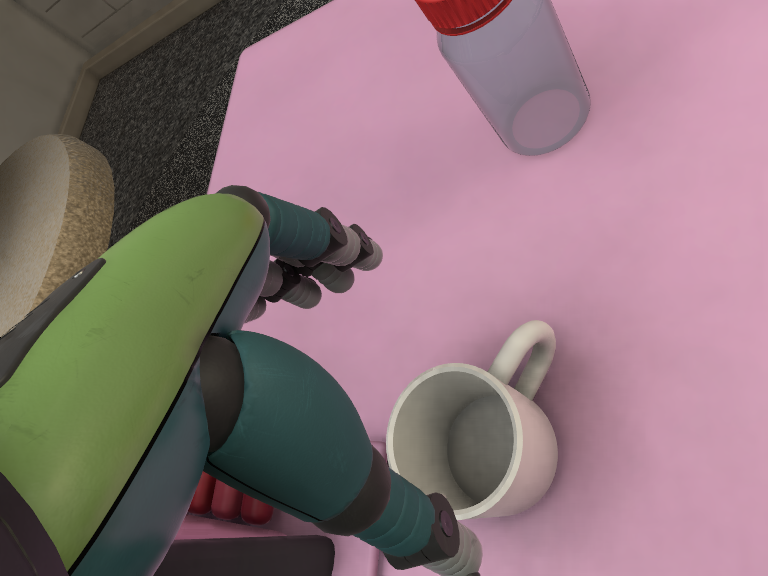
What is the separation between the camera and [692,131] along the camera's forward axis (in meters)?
0.288

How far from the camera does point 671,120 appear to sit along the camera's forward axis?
0.296 m

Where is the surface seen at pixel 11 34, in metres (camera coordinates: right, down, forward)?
(-2.052, -1.397, 2.883)

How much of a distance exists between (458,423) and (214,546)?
14.1 centimetres

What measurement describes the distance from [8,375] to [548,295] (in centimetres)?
27.1

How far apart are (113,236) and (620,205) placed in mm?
2486

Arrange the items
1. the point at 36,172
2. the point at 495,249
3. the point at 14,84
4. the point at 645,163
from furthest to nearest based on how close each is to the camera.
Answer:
1. the point at 14,84
2. the point at 36,172
3. the point at 495,249
4. the point at 645,163

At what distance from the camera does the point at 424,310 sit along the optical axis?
34.7 centimetres

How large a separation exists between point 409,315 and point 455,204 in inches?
3.29

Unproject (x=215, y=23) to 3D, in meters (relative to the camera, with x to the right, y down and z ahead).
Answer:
(-0.816, -1.281, 2.535)

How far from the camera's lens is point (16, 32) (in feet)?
9.532

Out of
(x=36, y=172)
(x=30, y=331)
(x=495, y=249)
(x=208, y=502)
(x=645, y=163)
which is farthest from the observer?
(x=36, y=172)

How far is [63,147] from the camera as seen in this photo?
1.223 meters

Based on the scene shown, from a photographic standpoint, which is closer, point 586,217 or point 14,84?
point 586,217

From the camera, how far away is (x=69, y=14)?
296.9cm

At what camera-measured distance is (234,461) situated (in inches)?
3.80

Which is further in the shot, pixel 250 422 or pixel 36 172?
pixel 36 172

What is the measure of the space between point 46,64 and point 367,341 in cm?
354.1

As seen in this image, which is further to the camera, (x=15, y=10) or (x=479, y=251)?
(x=15, y=10)

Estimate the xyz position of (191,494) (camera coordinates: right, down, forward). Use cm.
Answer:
(-3.1, 3.3, 8.4)

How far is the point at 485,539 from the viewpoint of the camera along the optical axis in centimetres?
27.6

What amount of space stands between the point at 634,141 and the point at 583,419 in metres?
0.163

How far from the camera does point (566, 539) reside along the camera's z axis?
254mm
